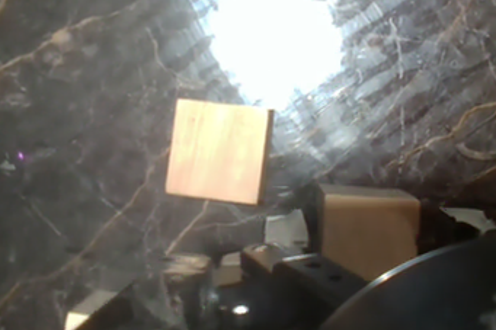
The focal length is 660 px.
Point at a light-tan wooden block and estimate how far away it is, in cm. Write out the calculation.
Location: (220, 130)
Endpoints: (212, 198), (223, 104)
Span in the image = sqrt((223 - 212)^2 + (198 - 104)^2) = 95 px
Physical span: about 2.9 cm
Depth = focal length * physical span / span in the image = 660 * 2.9 / 95 = 20.1 cm
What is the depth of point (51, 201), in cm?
23.5
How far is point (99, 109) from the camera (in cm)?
23.6
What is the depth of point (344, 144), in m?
0.231
